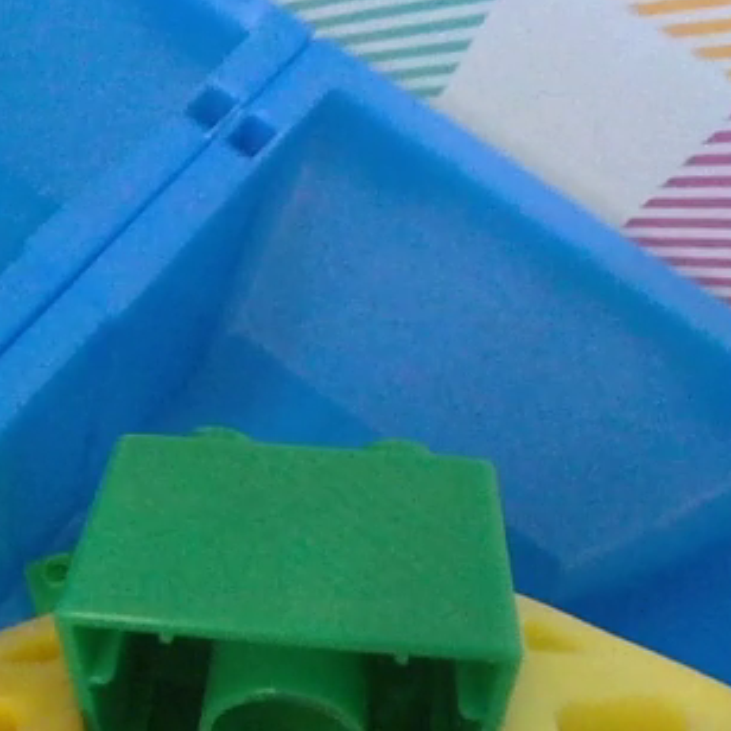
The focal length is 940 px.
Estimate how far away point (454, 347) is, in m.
0.244
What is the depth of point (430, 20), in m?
0.351
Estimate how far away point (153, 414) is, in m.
0.266
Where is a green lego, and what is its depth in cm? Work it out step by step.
Pixel: (285, 618)
Endpoints: (67, 650), (520, 650)
Span in the image = 520 - 67 = 453 px
Real span ~ 3.1 cm
Distance from the camera = focal length * real span / span in the image = 940 * 3.1 / 453 = 6.4 cm
